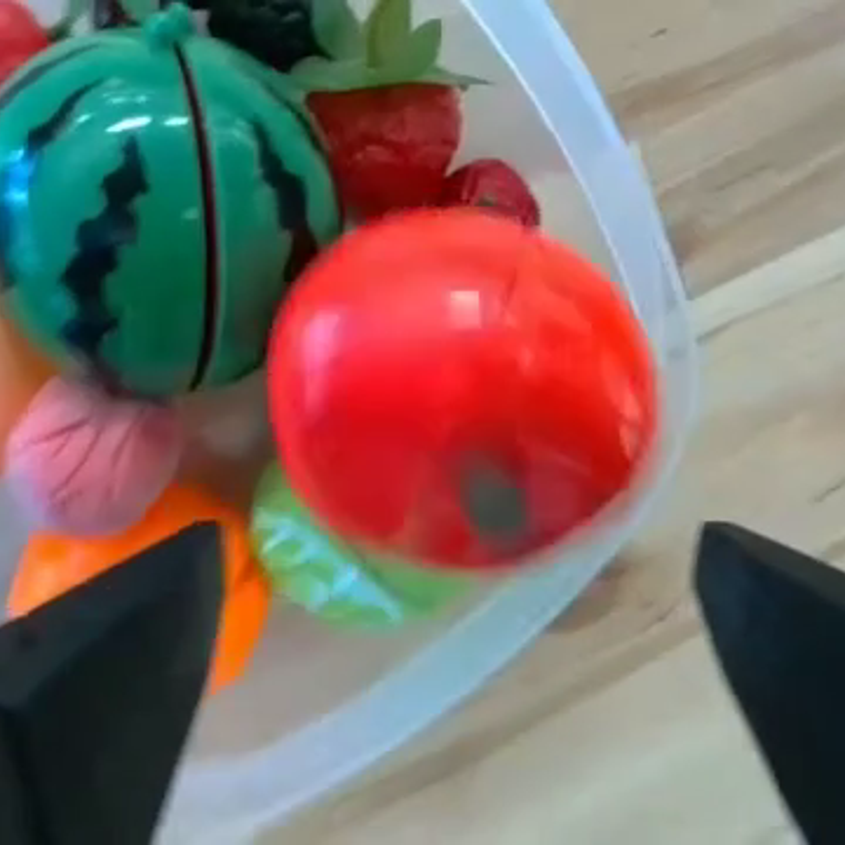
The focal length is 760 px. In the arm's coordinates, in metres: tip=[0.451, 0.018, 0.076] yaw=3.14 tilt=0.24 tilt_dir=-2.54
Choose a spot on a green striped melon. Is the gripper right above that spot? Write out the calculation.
Green striped melon: at (146, 200)
Where the gripper would land: (480, 562)
Offset right in the picture ~ -0.044 m
Offset up in the picture ~ 0.051 m
Picture right, in the arm's axes = (cos(yaw), sin(yaw)) = (cos(3.14), sin(3.14)) = (-1.000, 0.002)
Picture up, in the arm's axes = (-sin(yaw), cos(yaw)) = (-0.002, -1.000)
Move = offset right * picture right + offset up * picture up = -0.044 * (-1.000, 0.002) + 0.051 * (-0.002, -1.000) = (0.044, -0.051) m
Target = tip + move = (0.451, 0.018) + (0.044, -0.051) = (0.495, -0.033) m
Distance to move = sqrt(0.044**2 + (-0.051)**2) = 0.067 m
Lined up (within 0.02 m)? 0.067 >= 0.02, so no
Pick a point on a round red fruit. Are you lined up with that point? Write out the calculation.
Round red fruit: at (463, 388)
Where the gripper would land: (480, 562)
Offset right in the picture ~ -0.005 m
Offset up in the picture ~ 0.027 m
Picture right, in the arm's axes = (cos(yaw), sin(yaw)) = (cos(3.14), sin(3.14)) = (-1.000, 0.002)
Picture up, in the arm's axes = (-sin(yaw), cos(yaw)) = (-0.002, -1.000)
Move = offset right * picture right + offset up * picture up = -0.005 * (-1.000, 0.002) + 0.027 * (-0.002, -1.000) = (0.005, -0.027) m
Target = tip + move = (0.451, 0.018) + (0.005, -0.027) = (0.456, -0.009) m
Distance to move = sqrt(0.005**2 + (-0.027)**2) = 0.027 m
Lined up (within 0.02 m)? 0.027 >= 0.02, so no
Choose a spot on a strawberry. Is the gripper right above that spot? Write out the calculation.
Strawberry: at (393, 130)
Where the gripper would land: (480, 562)
Offset right in the picture ~ -0.005 m
Offset up in the picture ~ 0.065 m
Picture right, in the arm's axes = (cos(yaw), sin(yaw)) = (cos(3.14), sin(3.14)) = (-1.000, 0.002)
Picture up, in the arm's axes = (-sin(yaw), cos(yaw)) = (-0.002, -1.000)
Move = offset right * picture right + offset up * picture up = -0.005 * (-1.000, 0.002) + 0.065 * (-0.002, -1.000) = (0.005, -0.065) m
Target = tip + move = (0.451, 0.018) + (0.005, -0.065) = (0.456, -0.047) m
Distance to move = sqrt(0.005**2 + (-0.065)**2) = 0.065 m
Lined up (within 0.02 m)? 0.065 >= 0.02, so no
